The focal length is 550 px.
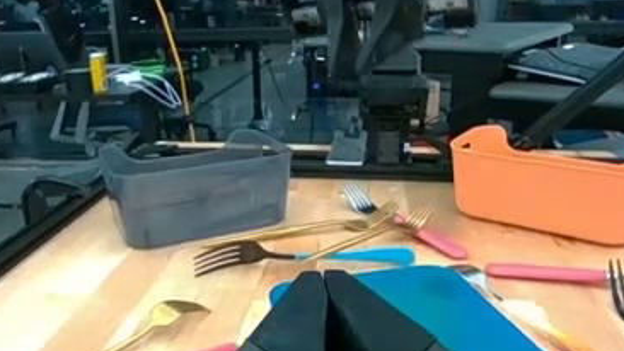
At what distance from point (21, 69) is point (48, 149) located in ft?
4.722

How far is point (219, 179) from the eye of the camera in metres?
0.569

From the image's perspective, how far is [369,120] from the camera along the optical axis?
75.6cm

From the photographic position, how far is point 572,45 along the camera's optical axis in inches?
52.37

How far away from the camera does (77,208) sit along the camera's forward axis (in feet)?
2.116

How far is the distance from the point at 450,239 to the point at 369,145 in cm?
23.0

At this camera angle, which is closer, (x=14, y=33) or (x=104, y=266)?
(x=104, y=266)

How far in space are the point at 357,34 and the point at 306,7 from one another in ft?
0.201

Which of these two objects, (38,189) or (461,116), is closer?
(38,189)

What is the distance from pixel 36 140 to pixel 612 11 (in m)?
3.797

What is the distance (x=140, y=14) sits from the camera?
3465 mm

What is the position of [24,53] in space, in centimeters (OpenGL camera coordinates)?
(-116.9, 49.7, -216.9)

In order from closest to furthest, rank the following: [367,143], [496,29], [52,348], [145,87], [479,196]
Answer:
[52,348] → [479,196] → [367,143] → [496,29] → [145,87]

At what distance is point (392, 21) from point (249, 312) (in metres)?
0.273

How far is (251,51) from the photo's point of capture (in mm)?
3525

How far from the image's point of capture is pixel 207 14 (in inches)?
141.41

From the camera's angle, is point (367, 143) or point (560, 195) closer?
point (560, 195)

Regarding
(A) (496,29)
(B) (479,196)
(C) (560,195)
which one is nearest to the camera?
(C) (560,195)

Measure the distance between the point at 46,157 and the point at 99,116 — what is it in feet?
2.439

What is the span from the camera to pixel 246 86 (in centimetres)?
355.4

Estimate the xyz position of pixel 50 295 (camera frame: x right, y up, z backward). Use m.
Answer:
(-0.229, -0.105, -0.462)

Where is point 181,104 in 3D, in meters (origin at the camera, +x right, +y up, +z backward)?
(-0.547, 0.295, -2.284)

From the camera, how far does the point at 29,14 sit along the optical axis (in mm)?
3466
